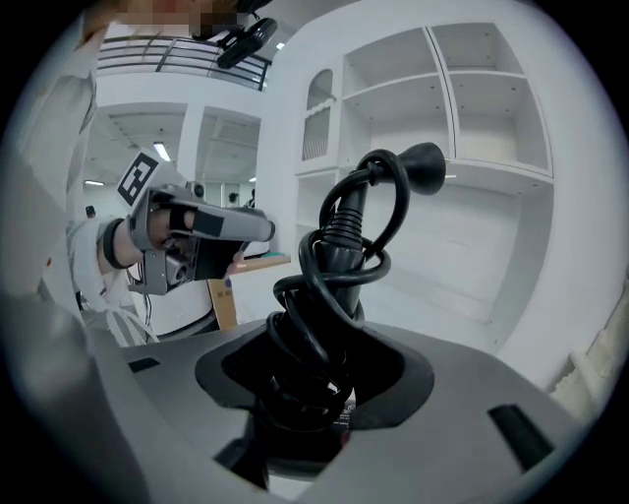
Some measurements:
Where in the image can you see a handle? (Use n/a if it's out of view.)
x=338, y=257
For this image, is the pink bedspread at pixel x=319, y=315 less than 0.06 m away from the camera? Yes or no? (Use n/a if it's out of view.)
n/a
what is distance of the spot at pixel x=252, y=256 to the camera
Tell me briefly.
I'd estimate 1.263 m.
